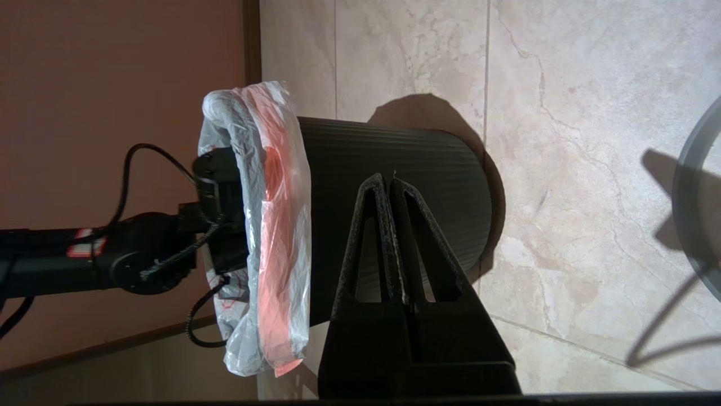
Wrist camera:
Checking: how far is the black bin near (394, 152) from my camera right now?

33.0 centimeters from the camera.

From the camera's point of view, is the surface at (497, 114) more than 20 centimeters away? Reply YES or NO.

YES.

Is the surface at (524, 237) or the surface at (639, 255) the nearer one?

That's the surface at (639, 255).

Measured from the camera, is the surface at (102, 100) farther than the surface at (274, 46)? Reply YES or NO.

NO.

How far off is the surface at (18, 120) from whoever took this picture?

The camera is 61.9 centimeters from the surface at (18, 120).

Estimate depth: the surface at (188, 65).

Depth: 78.6 centimeters.

